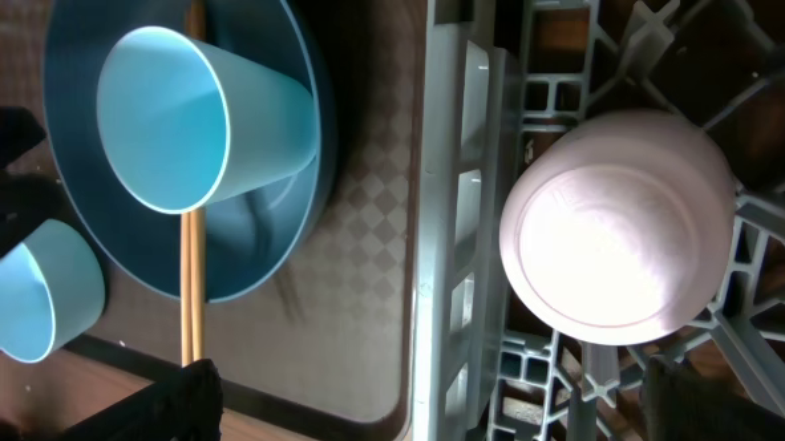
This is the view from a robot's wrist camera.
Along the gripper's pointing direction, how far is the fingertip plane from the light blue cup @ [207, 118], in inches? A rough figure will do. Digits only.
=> 6
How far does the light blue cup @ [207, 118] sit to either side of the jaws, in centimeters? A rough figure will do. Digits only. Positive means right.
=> -11
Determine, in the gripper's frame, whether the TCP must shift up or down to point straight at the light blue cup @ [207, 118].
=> up
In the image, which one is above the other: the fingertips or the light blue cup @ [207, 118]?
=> the light blue cup @ [207, 118]
